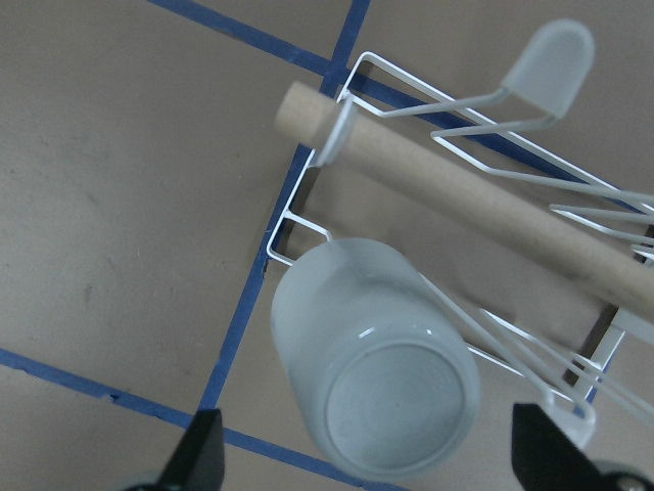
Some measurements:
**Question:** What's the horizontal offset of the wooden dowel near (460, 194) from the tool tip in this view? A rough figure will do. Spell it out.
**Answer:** right by two centimetres

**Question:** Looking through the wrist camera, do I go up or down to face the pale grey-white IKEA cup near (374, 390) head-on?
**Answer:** up

